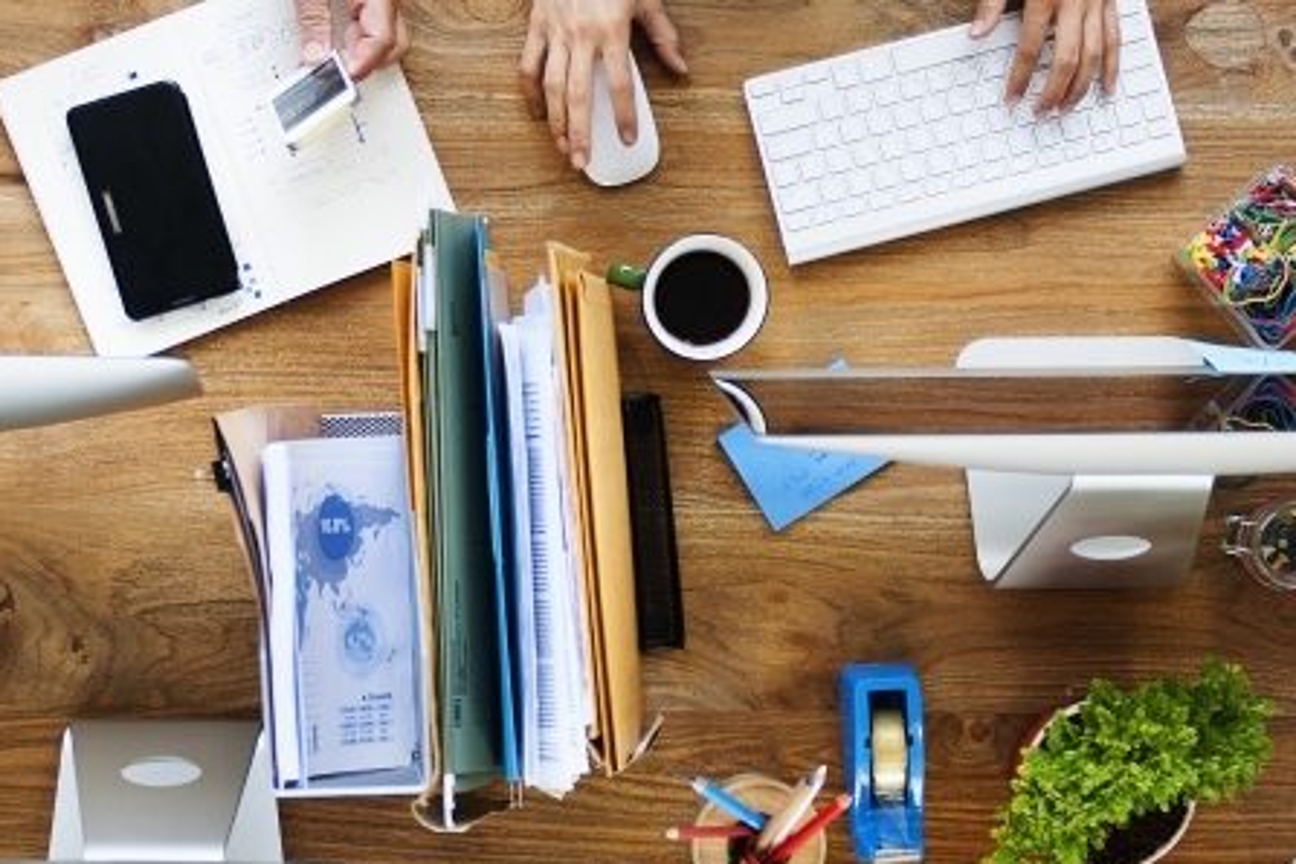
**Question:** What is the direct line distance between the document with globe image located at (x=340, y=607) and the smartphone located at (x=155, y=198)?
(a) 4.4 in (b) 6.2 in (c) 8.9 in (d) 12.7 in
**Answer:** (d) 12.7 in

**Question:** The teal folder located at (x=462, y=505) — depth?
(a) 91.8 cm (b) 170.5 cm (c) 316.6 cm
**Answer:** (b) 170.5 cm

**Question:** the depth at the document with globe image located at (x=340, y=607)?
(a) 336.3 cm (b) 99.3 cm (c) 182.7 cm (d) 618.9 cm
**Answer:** (c) 182.7 cm

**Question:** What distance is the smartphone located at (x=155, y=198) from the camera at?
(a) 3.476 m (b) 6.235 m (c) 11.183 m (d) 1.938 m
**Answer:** (d) 1.938 m

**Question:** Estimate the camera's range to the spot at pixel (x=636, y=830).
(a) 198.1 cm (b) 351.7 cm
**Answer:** (a) 198.1 cm

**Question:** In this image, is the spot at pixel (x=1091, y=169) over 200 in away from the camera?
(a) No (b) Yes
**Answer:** (a) No

